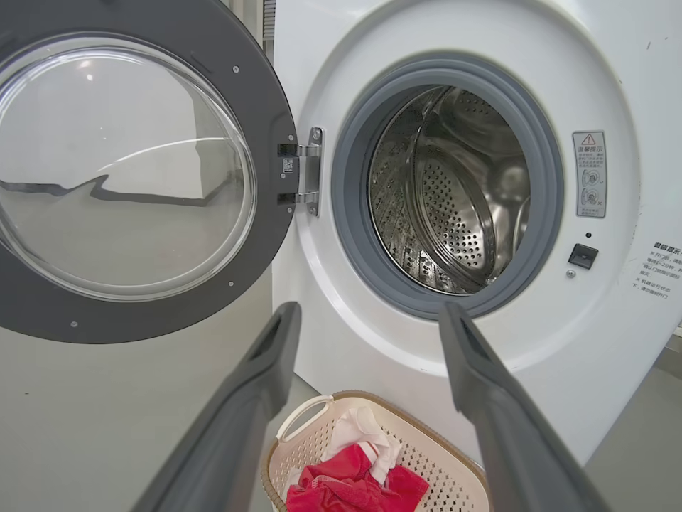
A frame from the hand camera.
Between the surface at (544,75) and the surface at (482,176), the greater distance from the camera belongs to the surface at (482,176).
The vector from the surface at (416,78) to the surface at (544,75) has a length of 14.9 cm.
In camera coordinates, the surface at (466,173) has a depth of 79.5 cm.
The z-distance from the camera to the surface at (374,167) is 63.1 cm.
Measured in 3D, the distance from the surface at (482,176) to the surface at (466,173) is 3.8 cm.
